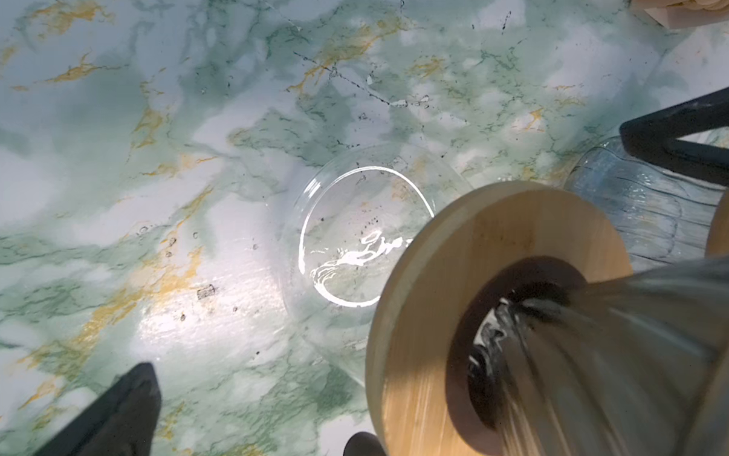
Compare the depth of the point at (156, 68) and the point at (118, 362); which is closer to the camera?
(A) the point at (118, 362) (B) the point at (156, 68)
B
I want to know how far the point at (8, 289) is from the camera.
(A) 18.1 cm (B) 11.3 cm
A
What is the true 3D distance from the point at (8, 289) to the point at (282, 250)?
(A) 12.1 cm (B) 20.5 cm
A
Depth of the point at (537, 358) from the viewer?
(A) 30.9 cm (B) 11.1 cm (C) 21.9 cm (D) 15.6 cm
B
